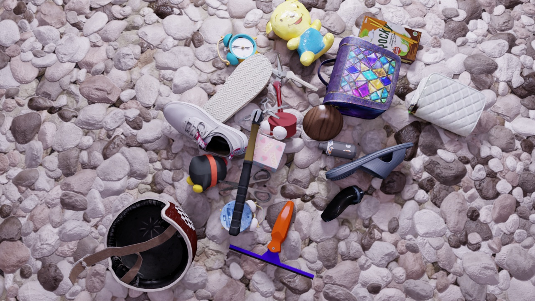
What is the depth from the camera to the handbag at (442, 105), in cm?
115.4
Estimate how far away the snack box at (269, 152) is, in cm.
109.8
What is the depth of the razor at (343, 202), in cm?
110.5
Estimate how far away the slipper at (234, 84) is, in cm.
115.1
